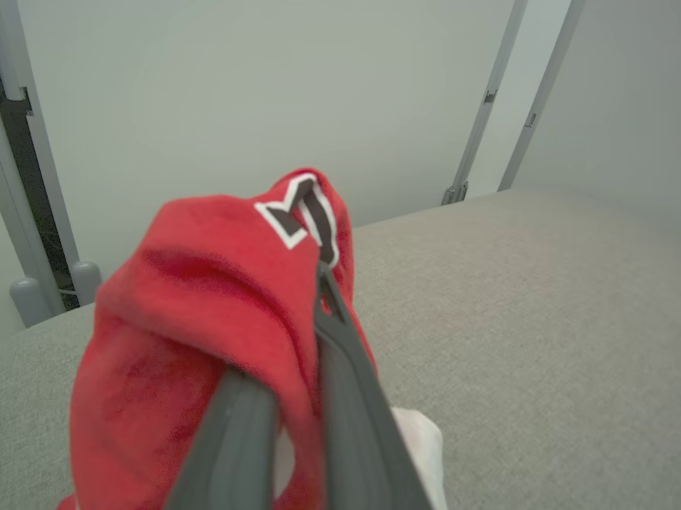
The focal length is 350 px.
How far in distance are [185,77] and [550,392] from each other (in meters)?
0.561

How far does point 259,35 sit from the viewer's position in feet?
1.684

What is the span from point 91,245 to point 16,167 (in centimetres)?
15.0

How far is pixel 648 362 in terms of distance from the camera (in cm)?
32.6

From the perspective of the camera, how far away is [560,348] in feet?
1.054

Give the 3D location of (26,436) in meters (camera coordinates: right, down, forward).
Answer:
(-0.199, 0.117, 0.195)

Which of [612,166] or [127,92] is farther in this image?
[612,166]

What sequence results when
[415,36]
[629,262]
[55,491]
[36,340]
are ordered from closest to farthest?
[55,491], [36,340], [629,262], [415,36]

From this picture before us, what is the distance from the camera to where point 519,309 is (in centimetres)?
36.3

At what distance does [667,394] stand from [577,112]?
2.586 ft

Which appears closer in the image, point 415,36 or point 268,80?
point 268,80

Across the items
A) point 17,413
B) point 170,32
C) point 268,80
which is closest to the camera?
point 17,413

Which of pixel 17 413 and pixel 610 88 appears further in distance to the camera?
pixel 610 88

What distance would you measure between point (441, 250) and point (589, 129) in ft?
2.220

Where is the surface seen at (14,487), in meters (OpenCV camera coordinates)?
(-0.186, 0.134, 0.172)

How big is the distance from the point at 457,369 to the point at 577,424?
3.38 inches

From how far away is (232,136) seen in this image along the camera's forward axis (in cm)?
57.2

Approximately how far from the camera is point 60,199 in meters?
0.445

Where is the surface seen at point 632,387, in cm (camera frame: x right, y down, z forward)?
(23.6, 10.7, 29.7)

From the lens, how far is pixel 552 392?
27.9 centimetres

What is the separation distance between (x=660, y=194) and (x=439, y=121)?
0.500 m

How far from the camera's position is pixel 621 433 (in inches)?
10.15

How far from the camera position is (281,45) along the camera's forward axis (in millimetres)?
543
